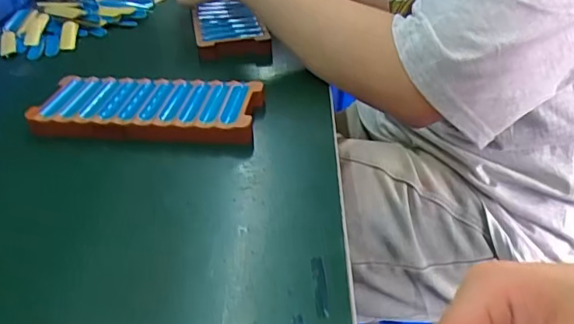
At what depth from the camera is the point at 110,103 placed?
40.8 centimetres

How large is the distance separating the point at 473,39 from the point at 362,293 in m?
0.322

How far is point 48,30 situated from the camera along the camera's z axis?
579 mm

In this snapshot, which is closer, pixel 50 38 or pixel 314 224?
pixel 314 224

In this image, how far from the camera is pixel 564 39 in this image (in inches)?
16.31

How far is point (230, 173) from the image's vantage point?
350 millimetres

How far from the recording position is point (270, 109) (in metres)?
0.428

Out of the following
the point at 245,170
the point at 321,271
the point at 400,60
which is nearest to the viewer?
the point at 321,271

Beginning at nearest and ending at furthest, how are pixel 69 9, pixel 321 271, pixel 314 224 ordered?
1. pixel 321 271
2. pixel 314 224
3. pixel 69 9

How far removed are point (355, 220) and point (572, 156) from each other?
234mm

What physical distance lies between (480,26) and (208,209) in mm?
239

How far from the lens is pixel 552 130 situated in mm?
496

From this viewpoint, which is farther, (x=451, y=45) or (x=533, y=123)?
(x=533, y=123)

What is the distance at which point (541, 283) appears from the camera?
18.9 centimetres

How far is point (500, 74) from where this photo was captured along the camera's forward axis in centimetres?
39.8

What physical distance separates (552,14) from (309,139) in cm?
20.4

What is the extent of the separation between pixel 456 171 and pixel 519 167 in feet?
0.208

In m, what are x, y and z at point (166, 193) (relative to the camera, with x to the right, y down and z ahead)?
(-0.079, 0.021, 0.333)

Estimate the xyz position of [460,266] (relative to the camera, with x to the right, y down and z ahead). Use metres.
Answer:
(0.186, 0.112, 0.546)

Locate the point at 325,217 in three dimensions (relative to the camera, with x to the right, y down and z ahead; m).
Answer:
(0.024, 0.034, 0.310)

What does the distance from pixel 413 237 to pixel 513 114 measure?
0.549 feet

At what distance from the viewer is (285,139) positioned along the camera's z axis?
0.394 meters

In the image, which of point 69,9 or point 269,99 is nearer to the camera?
point 269,99
